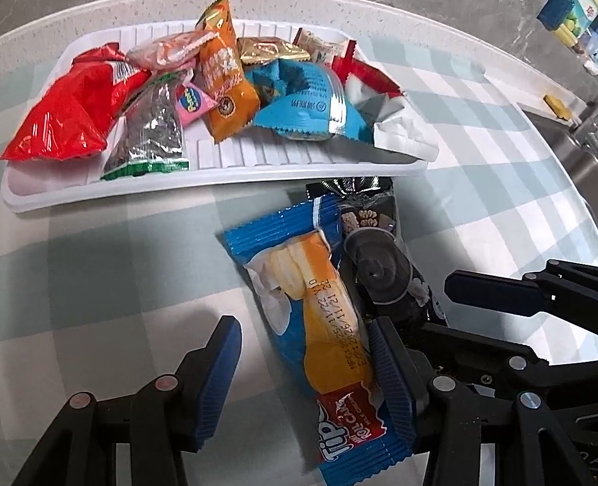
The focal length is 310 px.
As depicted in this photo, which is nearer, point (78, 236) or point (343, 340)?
point (343, 340)

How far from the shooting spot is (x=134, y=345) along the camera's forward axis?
0.417 ft

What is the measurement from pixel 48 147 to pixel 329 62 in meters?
0.20

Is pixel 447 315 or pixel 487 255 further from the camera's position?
pixel 487 255

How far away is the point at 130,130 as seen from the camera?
0.486ft

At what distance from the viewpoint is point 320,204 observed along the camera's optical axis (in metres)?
0.16

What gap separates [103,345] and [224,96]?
160mm

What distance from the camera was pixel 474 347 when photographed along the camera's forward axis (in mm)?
102

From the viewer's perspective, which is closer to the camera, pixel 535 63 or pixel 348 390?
pixel 348 390

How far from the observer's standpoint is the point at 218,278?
0.15 metres

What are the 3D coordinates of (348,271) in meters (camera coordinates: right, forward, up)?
(0.024, 0.151, -0.014)

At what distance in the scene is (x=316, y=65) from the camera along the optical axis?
173 millimetres

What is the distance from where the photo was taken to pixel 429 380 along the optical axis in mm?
75

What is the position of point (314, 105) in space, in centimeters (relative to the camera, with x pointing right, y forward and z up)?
(0.9, 16.6, 8.0)

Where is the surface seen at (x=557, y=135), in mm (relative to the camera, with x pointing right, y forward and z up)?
(717, 590, 304)

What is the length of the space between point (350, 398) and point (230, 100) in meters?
0.18

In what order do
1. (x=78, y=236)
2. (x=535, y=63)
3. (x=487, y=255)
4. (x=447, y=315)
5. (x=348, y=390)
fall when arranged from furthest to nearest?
(x=535, y=63), (x=487, y=255), (x=447, y=315), (x=78, y=236), (x=348, y=390)

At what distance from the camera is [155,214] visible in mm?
159

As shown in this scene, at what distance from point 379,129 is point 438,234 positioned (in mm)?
85

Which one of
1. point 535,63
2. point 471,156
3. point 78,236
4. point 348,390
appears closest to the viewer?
point 348,390

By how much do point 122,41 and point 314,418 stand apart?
326mm

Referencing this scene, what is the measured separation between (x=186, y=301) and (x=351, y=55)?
207mm

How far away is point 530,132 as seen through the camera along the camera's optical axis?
357 millimetres
